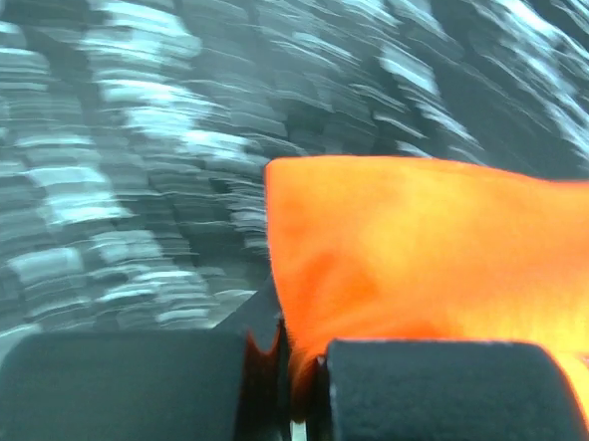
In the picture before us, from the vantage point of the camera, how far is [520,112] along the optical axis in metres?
0.350

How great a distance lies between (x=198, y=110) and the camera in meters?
0.353

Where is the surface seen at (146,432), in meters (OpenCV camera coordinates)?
(-0.011, 0.016, 0.029)

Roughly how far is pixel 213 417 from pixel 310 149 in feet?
1.080

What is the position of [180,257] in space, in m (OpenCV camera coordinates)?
(-0.099, 0.032, 0.341)

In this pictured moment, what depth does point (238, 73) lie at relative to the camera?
0.356 meters

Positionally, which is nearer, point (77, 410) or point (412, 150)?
point (77, 410)

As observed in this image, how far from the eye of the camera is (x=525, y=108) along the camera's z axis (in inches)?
13.81

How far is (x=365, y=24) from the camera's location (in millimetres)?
359

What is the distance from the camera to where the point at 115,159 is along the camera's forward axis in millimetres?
350

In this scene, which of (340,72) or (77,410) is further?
(340,72)

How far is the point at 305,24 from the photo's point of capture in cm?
35.9

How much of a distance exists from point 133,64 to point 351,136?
8.30 inches

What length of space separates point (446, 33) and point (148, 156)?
29.8 centimetres

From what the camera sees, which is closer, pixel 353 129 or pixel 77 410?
pixel 77 410

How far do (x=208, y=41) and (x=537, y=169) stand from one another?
324mm

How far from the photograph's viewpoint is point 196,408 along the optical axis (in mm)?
30

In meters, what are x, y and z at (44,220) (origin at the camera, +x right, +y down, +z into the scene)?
(-0.220, 0.000, 0.345)

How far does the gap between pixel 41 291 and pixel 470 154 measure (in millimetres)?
399

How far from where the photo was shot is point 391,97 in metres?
0.353

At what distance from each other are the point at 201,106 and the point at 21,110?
163mm
